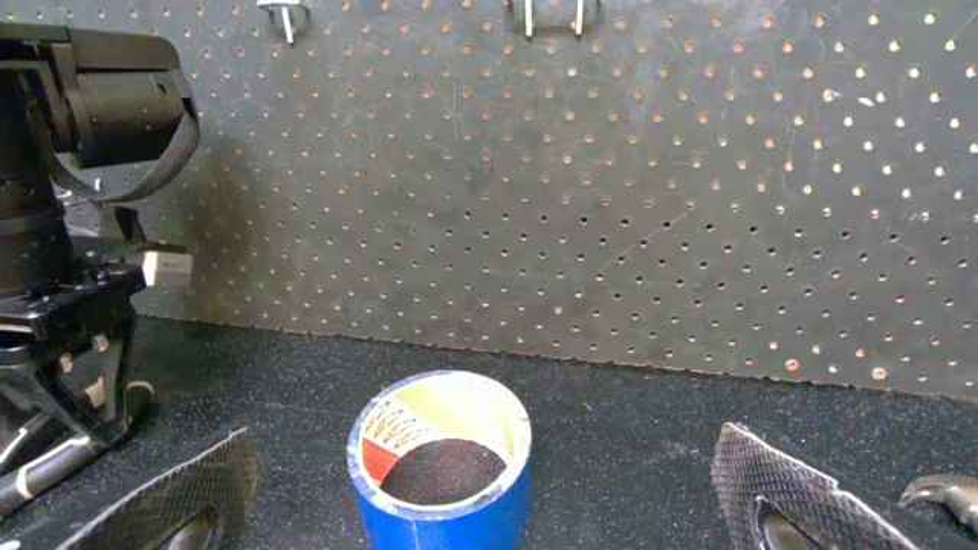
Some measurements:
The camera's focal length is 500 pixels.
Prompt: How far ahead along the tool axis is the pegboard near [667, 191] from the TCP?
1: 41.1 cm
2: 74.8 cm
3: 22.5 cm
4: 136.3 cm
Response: 3

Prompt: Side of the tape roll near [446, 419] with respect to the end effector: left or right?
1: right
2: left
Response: 2

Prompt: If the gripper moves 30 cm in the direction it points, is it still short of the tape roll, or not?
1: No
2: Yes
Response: 1

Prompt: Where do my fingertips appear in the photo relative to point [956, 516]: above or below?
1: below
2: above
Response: 2

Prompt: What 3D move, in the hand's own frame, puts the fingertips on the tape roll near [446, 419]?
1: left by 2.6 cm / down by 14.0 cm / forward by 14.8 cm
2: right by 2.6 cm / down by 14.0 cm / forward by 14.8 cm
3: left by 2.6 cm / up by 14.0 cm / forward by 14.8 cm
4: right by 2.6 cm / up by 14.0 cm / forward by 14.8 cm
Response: 1

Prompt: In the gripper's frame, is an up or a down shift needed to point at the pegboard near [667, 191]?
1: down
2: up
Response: 1

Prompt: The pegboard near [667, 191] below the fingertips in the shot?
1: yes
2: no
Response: 2

